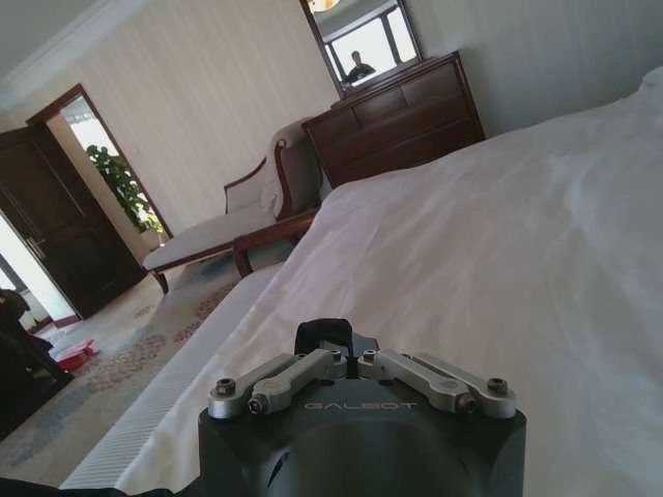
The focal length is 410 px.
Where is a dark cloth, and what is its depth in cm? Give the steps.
Position in the image: (359, 71)
Edge pixels: (345, 79), (370, 66)
Size in pixels = sqrt((370 - 345)^2 + (79 - 66)^2) = 28 px
Actual size: about 21.0 cm
Distance = focal length * actual size / size in pixels = 410 * 21.0 / 28 = 307.5 cm
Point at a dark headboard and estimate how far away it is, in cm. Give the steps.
Position in the image: (412, 119)
Edge pixels: (318, 154), (470, 93)
Size in pixels = sqrt((470 - 318)^2 + (154 - 93)^2) = 164 px
Actual size: about 111.5 cm
Distance = focal length * actual size / size in pixels = 410 * 111.5 / 164 = 278.8 cm
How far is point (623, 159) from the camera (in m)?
0.721
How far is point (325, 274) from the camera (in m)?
0.861
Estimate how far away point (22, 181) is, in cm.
401.0
